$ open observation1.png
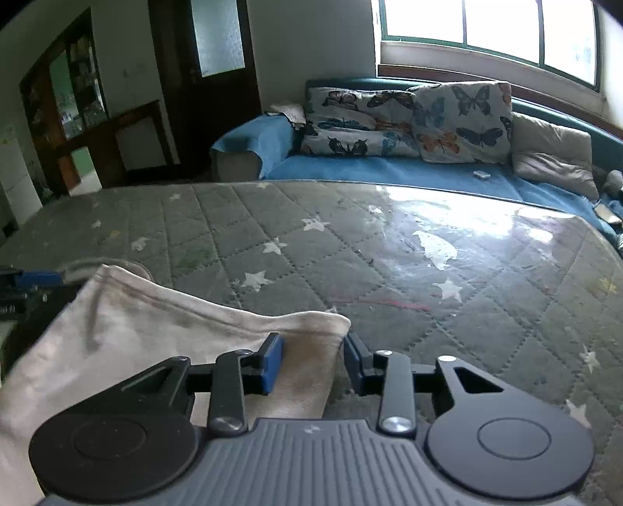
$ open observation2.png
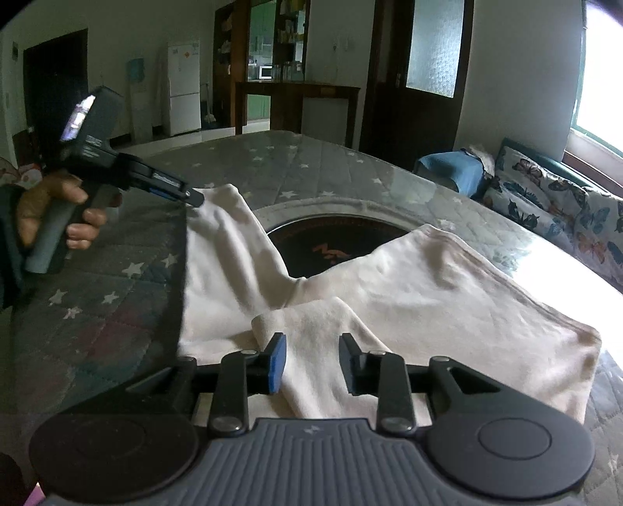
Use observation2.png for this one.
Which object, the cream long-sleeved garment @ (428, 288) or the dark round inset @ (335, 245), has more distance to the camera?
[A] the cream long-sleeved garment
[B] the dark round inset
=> [B] the dark round inset
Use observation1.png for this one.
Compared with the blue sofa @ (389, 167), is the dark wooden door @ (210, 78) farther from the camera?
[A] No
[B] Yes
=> [B] Yes
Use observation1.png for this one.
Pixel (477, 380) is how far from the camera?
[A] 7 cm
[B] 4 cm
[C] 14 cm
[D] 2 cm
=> [A] 7 cm
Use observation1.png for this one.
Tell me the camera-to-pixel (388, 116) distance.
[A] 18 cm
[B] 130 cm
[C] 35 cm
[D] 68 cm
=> [B] 130 cm
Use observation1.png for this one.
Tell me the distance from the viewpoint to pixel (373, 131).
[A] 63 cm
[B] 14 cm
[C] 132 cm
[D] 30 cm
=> [C] 132 cm
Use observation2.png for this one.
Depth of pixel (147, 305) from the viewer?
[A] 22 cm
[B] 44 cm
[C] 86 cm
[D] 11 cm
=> [A] 22 cm
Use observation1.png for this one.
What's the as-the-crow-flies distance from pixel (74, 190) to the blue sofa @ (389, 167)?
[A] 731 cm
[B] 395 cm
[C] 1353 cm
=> [B] 395 cm
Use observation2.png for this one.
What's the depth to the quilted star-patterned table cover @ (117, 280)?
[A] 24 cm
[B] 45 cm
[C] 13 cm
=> [A] 24 cm
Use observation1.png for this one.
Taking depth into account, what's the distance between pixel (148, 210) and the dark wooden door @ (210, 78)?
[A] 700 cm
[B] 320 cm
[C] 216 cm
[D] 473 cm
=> [C] 216 cm
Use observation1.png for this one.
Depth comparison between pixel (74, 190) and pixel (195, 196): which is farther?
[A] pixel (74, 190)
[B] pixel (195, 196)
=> [A] pixel (74, 190)
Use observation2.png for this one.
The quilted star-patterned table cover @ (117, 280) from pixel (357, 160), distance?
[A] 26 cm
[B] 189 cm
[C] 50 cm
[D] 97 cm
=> [C] 50 cm
